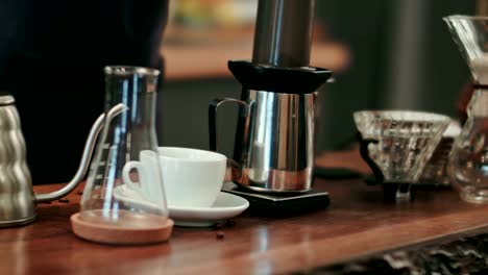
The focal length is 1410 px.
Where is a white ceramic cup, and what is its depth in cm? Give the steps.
Location: (184, 175)
Edges: (123, 171), (223, 178)
Size in the image = √((223 - 123)² + (178 - 171)²) = 100 px
True size ≈ 11.1 cm
Depth = focal length × true size / size in the image = 1410 × 11.1 / 100 = 156.5 cm
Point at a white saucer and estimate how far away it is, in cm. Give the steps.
Location: (189, 214)
Edges: (114, 196), (246, 208)
Size in the image = √((246 - 114)² + (208 - 196)²) = 133 px
True size ≈ 14.6 cm
Depth = focal length × true size / size in the image = 1410 × 14.6 / 133 = 154.8 cm
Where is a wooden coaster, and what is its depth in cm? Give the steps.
Location: (123, 230)
Edges: (72, 229), (171, 230)
Size in the image = √((171 - 72)² + (230 - 229)²) = 99 px
True size ≈ 10.2 cm
Depth = focal length × true size / size in the image = 1410 × 10.2 / 99 = 145.3 cm
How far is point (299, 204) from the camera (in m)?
1.670
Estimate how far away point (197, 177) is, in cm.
154.7
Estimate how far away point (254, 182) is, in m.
1.684
